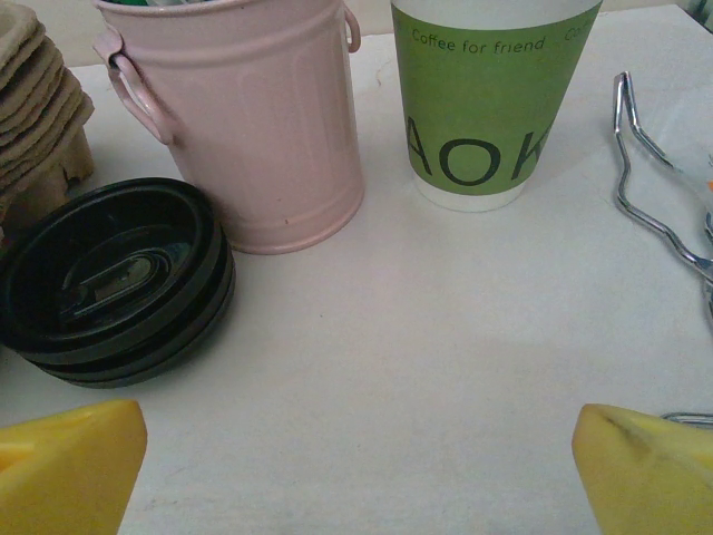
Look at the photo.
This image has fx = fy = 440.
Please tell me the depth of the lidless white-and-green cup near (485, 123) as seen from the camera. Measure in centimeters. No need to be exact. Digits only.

18

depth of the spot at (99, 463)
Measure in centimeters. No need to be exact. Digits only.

8

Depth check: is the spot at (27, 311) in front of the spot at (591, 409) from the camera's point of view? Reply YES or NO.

NO

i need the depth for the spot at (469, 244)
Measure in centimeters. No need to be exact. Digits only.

21

